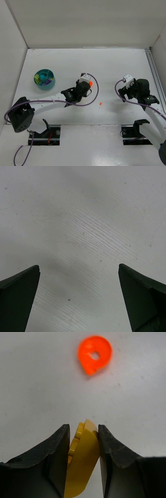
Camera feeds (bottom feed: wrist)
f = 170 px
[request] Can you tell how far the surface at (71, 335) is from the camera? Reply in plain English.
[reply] The depth is 0.249 m.
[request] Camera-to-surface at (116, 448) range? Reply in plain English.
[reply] It's about 0.089 m away.
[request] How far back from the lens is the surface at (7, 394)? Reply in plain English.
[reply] That's 0.256 m.
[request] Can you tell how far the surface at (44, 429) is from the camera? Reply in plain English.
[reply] The depth is 0.249 m.
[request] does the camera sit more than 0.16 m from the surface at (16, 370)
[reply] Yes.
